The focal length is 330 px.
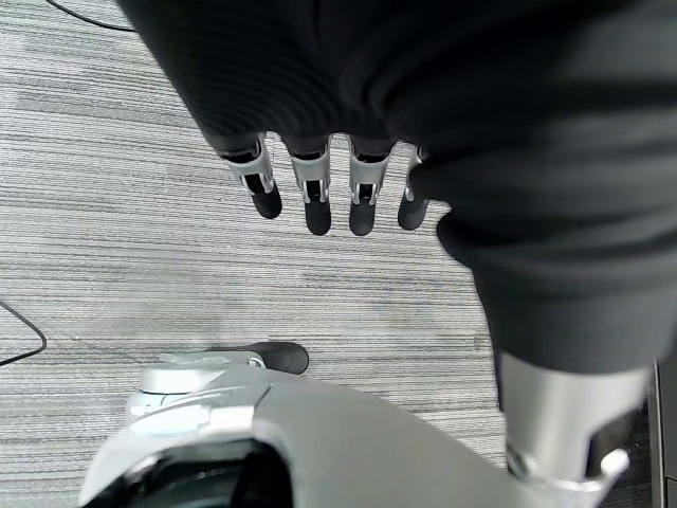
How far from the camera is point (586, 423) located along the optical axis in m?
0.069

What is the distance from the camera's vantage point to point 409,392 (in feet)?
2.157

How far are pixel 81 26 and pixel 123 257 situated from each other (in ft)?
1.406

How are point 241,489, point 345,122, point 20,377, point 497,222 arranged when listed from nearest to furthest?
point 497,222 < point 345,122 < point 241,489 < point 20,377

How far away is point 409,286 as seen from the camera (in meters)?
0.674

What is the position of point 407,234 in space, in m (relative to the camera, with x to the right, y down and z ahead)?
(0.128, -0.084, 0.681)

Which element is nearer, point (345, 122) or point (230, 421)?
point (345, 122)

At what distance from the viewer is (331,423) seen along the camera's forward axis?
0.115 metres

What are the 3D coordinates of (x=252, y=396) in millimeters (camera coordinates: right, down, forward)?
(-43, 55, 150)

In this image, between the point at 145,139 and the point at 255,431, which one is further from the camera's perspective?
the point at 145,139

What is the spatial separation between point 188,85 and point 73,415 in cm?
65.8

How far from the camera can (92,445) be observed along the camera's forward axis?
0.529 metres

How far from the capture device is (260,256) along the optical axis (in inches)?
23.89

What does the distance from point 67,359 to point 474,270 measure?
0.676 meters

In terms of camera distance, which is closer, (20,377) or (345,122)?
(345,122)

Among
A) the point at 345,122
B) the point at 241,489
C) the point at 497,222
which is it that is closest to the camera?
the point at 497,222

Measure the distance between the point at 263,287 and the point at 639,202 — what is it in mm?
587

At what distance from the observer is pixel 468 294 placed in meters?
0.708

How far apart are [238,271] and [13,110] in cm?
46.0

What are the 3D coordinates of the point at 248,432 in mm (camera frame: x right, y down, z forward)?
(-41, 65, 137)

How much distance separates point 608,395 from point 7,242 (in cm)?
75.6

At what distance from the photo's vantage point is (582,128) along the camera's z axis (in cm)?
4.7

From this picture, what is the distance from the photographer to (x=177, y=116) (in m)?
0.601
